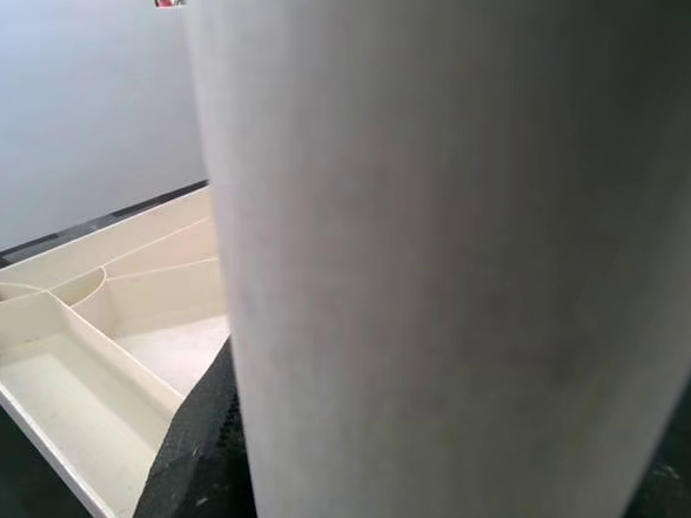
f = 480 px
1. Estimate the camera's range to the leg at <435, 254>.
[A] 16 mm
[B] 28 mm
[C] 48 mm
C
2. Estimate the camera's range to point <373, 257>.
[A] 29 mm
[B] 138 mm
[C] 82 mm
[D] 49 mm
D
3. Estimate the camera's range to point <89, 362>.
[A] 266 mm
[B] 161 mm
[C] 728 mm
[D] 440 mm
A
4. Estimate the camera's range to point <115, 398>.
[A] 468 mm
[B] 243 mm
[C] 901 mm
B
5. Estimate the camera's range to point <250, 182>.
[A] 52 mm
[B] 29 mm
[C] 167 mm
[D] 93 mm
A
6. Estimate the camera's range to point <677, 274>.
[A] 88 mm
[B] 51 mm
B
